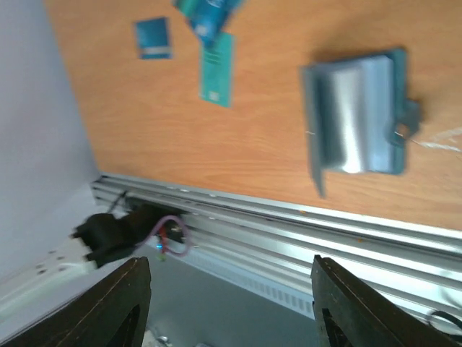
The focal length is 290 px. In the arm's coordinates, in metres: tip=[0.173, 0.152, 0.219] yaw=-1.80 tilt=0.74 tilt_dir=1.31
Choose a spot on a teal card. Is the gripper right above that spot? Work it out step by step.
Teal card: at (217, 58)
Going straight down, the gripper lands at: (398, 136)
Offset right in the image: about -0.214 m
Offset up in the image: about 0.052 m
Image right, in the arm's axes = (cos(yaw), sin(yaw)) = (cos(-1.80), sin(-1.80)) = (-0.227, -0.974)
Image up, in the arm's axes = (-sin(yaw), cos(yaw)) = (0.974, -0.227)
Move = offset right * image right + offset up * image up = -0.214 * (-0.227, -0.974) + 0.052 * (0.974, -0.227) = (0.099, 0.197) m
Target = tip + move = (0.173, 0.152) + (0.099, 0.197) = (0.272, 0.349) m
Distance to move = sqrt(0.099^2 + 0.197^2) = 0.220 m
Lined up (within 0.02 m)? 0.220 >= 0.02, so no
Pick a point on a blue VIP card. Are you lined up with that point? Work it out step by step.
Blue VIP card: at (153, 39)
Going straight down, the gripper lands at: (398, 136)
Offset right in the image: about -0.344 m
Offset up in the image: about 0.074 m
Image right, in the arm's axes = (cos(yaw), sin(yaw)) = (cos(-1.80), sin(-1.80)) = (-0.227, -0.974)
Image up, in the arm's axes = (-sin(yaw), cos(yaw)) = (0.974, -0.227)
Move = offset right * image right + offset up * image up = -0.344 * (-0.227, -0.974) + 0.074 * (0.974, -0.227) = (0.150, 0.318) m
Target = tip + move = (0.173, 0.152) + (0.150, 0.318) = (0.323, 0.470) m
Distance to move = sqrt(0.150^2 + 0.318^2) = 0.352 m
Lined up (within 0.02 m)? 0.352 >= 0.02, so no
